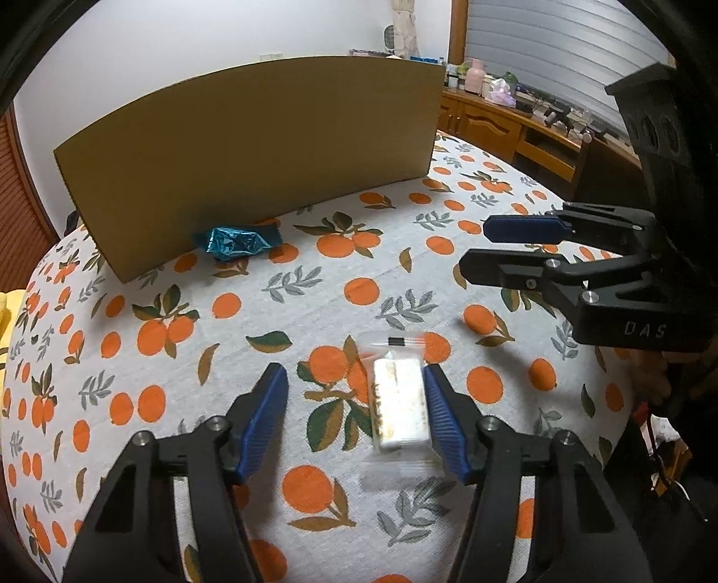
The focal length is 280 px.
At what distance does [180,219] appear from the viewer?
159 millimetres

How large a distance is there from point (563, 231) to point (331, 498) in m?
0.19

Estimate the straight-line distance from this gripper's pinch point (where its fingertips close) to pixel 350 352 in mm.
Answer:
9

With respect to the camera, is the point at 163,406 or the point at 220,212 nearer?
the point at 163,406

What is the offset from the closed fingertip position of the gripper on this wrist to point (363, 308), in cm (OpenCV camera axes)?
(0.4, -2.9, 2.2)

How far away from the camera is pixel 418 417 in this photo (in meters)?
0.10

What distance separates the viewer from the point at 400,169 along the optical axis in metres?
0.24

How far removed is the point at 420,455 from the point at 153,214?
21.0cm

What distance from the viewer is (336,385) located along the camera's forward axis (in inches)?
4.86

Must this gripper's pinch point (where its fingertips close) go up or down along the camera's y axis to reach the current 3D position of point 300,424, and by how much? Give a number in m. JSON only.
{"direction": "down", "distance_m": 0.021}

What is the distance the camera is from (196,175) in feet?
0.47

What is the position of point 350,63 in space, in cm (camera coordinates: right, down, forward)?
(-0.4, -16.0, 13.7)

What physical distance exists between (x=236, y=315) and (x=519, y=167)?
1446mm

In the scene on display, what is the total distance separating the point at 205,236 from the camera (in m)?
0.17

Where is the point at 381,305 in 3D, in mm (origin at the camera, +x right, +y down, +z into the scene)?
(14, 4, 155)

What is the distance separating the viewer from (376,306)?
15.4 cm

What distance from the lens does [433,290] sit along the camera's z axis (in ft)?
0.54

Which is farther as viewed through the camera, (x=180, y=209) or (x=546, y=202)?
(x=546, y=202)

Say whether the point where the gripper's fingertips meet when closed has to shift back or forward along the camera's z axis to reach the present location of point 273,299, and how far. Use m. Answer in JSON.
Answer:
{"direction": "forward", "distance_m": 0.024}

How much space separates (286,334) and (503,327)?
12.4 centimetres

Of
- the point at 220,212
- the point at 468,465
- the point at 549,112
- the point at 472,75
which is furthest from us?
the point at 472,75

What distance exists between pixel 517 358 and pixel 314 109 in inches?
7.99

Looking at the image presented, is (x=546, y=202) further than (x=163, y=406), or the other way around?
(x=546, y=202)

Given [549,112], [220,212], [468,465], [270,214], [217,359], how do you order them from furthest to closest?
[549,112] → [270,214] → [220,212] → [217,359] → [468,465]

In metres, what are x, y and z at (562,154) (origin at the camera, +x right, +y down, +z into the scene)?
(0.942, -0.660, 0.872)

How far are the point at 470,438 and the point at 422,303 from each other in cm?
9.5

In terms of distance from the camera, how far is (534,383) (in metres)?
0.12
